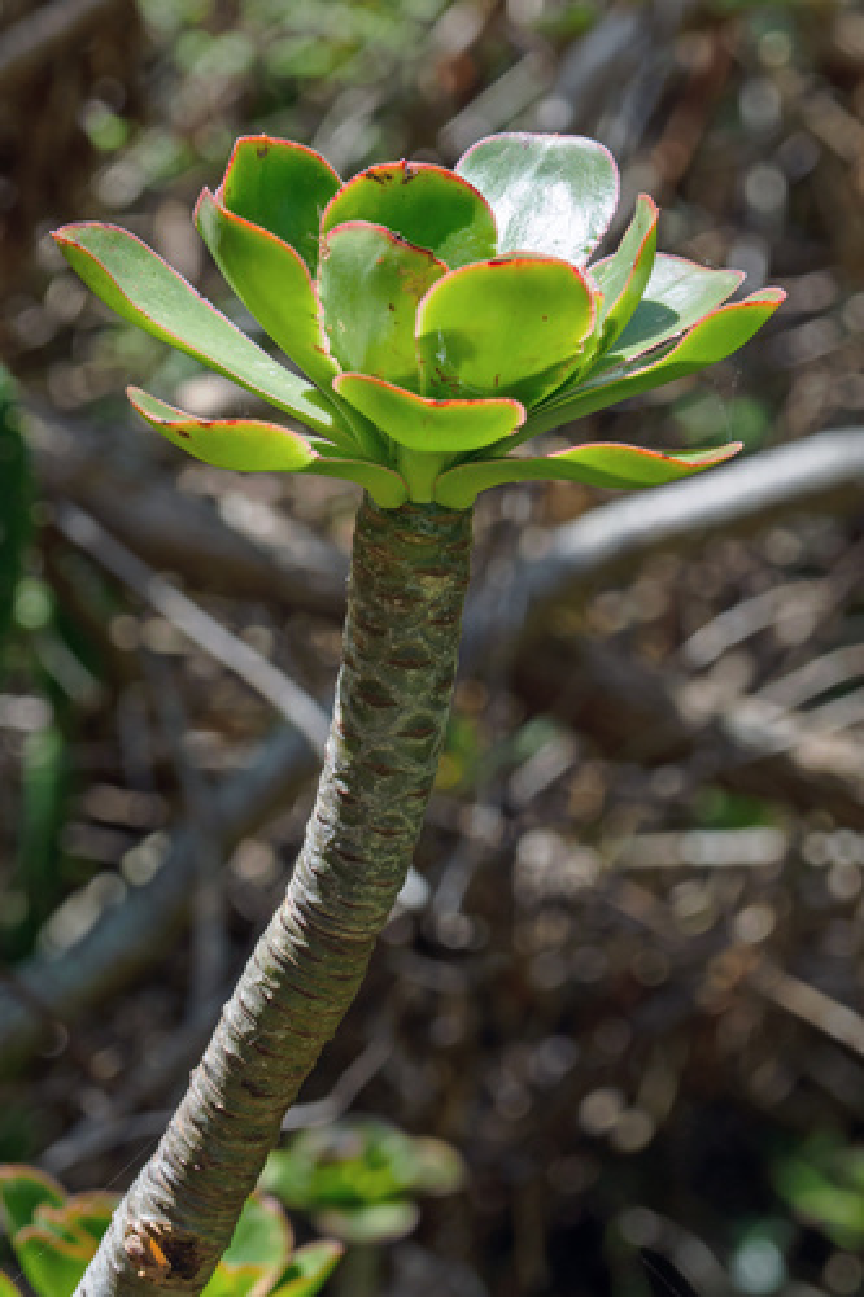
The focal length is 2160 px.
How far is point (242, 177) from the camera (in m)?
0.575
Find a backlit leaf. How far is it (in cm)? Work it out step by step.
Location: (263, 450)
Edge pixels: (131, 400), (406, 491)
Span in pixels = sqrt((406 - 131)**2 + (491 - 400)**2) = 290 px
Actual span ~ 7.1 cm
Depth = focal length * actual span / span in pixels = 2160 * 7.1 / 290 = 52.9 cm
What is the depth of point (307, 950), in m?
0.539
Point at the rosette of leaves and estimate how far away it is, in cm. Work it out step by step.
Location: (426, 317)
Edge pixels: (73, 265), (758, 328)
Span in pixels = sqrt((758 - 73)**2 + (328 - 265)**2) = 688 px
Actual span ~ 17.3 cm
Depth = focal length * actual span / span in pixels = 2160 * 17.3 / 688 = 54.3 cm
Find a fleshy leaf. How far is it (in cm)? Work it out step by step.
Location: (579, 470)
Edge pixels: (437, 483), (740, 447)
Span in pixels = sqrt((740 - 437)**2 + (483 - 447)**2) = 305 px
Actual span ~ 7.6 cm
Depth = focal length * actual span / span in pixels = 2160 * 7.6 / 305 = 53.8 cm
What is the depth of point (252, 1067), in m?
0.548
